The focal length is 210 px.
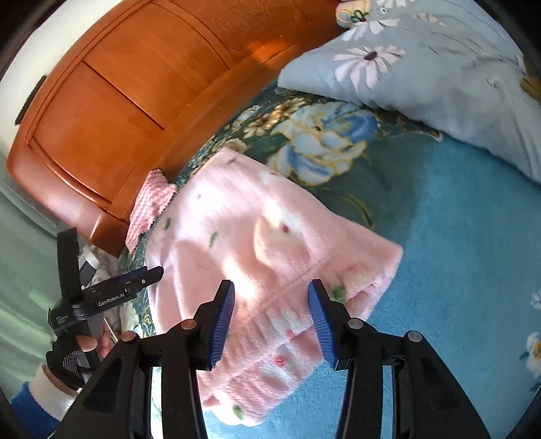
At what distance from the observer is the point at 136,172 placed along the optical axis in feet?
1.592

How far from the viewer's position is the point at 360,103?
26.1 cm

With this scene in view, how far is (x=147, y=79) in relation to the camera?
0.359 m

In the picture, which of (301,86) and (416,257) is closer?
(416,257)

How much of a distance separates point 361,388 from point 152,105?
2.065 feet

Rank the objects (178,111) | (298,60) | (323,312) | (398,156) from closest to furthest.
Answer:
(323,312) < (398,156) < (298,60) < (178,111)

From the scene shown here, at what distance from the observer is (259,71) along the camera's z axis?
1.664 ft

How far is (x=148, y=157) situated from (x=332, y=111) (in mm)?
483

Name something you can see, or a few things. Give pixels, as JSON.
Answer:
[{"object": "teal blanket", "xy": [473, 270]}, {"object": "garment", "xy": [270, 236]}]

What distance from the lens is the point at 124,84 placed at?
331mm

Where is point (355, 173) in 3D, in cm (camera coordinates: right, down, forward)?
(10.3, -7.0, 22.6)

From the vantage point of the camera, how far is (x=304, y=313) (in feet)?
0.366

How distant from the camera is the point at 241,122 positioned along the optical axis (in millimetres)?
476

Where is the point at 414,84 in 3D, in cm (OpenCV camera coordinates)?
(17.4, -17.7, 15.3)

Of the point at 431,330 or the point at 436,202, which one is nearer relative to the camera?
the point at 431,330

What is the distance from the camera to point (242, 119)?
481 mm

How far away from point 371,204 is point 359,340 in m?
0.169

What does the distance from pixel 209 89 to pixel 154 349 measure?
625mm
